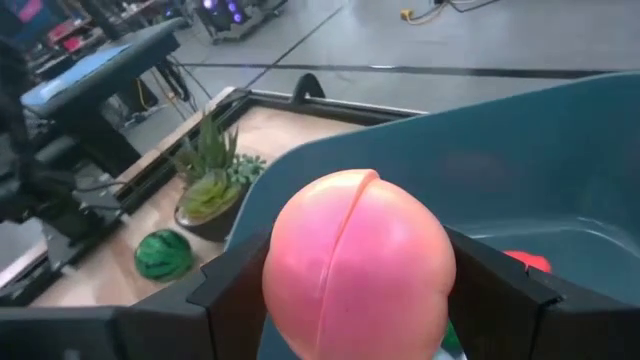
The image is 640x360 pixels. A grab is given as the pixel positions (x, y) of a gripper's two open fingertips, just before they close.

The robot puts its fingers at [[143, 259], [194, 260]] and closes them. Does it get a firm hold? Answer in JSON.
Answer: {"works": true}

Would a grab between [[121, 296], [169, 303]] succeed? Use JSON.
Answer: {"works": false, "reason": "misses"}

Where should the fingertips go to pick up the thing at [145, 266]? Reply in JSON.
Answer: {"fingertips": [[143, 294], [191, 228]]}

